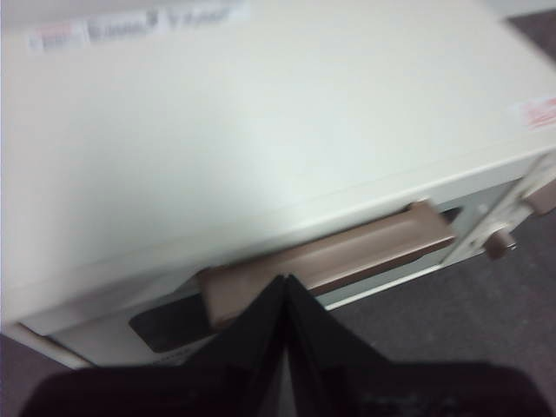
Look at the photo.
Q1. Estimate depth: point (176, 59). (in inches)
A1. Approx. 10 inches.

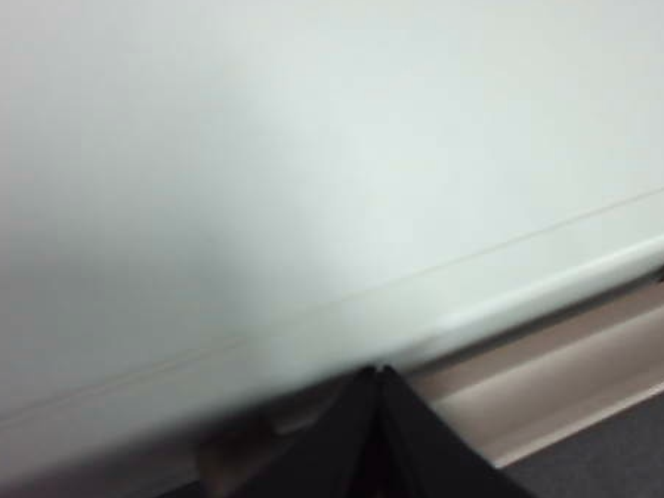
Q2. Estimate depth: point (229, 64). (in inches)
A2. Approx. 6 inches.

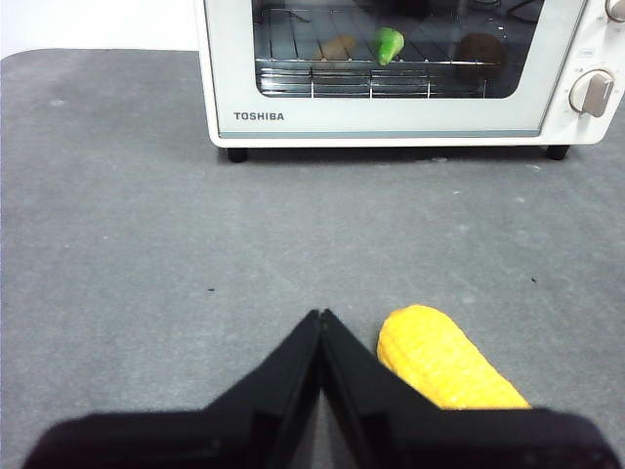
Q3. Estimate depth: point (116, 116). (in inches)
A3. Approx. 19 inches.

